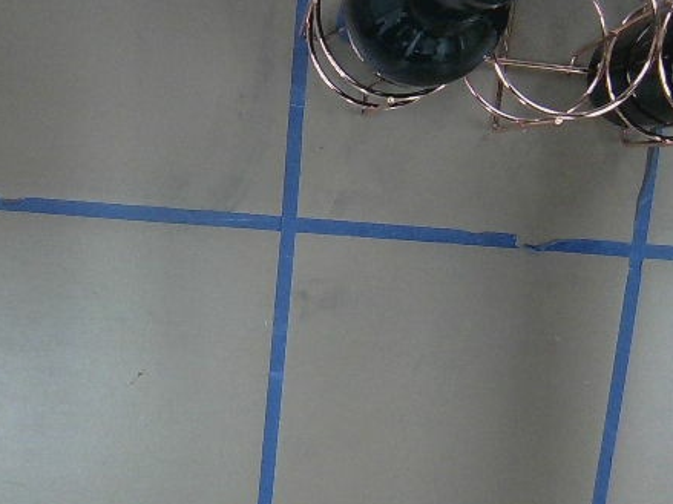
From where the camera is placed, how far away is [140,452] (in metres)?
0.477

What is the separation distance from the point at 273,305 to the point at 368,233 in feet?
0.262

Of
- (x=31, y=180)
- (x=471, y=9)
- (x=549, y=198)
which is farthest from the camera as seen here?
(x=549, y=198)

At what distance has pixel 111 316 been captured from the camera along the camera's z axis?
0.465 metres

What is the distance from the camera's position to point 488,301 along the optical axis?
486 millimetres

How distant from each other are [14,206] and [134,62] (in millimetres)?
122

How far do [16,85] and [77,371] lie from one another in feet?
0.626

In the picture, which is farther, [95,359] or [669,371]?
[669,371]

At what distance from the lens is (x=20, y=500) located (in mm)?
473

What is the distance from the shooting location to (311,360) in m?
0.480

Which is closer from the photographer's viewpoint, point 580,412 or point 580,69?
point 580,69

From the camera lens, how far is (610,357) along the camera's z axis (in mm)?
498

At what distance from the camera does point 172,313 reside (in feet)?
1.535

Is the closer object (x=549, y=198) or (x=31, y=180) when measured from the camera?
(x=31, y=180)

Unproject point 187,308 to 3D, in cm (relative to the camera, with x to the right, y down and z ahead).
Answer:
(-10.0, 3.8, 46.9)

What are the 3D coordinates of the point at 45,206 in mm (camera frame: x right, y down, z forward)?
(-190, -30, 453)

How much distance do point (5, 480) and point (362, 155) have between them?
1.082 ft

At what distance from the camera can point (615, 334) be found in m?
0.496

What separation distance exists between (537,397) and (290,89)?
26.9cm

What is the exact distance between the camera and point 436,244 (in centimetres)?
47.8

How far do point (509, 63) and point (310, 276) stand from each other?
0.617ft

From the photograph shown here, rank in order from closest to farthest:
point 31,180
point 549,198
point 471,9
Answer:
point 471,9, point 31,180, point 549,198

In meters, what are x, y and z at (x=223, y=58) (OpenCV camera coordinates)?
(-0.072, -0.123, 0.452)
